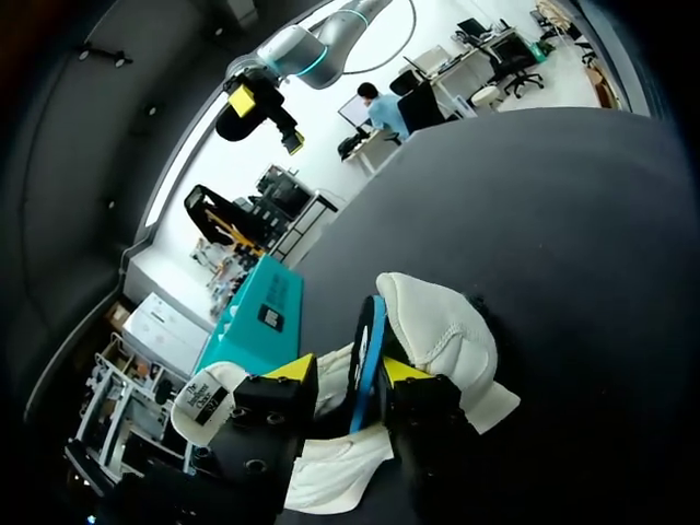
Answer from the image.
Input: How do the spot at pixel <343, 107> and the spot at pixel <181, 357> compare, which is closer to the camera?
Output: The spot at pixel <181, 357>
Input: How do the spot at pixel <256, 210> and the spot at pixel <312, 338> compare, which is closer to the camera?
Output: The spot at pixel <312, 338>
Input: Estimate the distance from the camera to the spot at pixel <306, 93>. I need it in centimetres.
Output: About 231 centimeters
